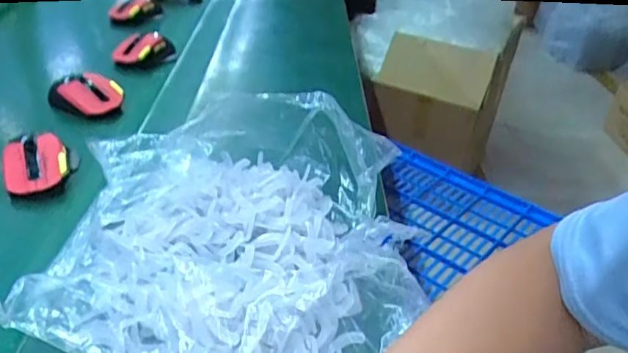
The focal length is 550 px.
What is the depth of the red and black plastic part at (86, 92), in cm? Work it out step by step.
Edge pixels: (52, 85), (122, 104)
Actual span ≈ 10.6 cm
Apparent span = √((122 - 52)² + (104 - 85)²) = 73 px
Distance from the camera = focal length · actual span / apparent span = 550 · 10.6 / 73 = 79.9 cm
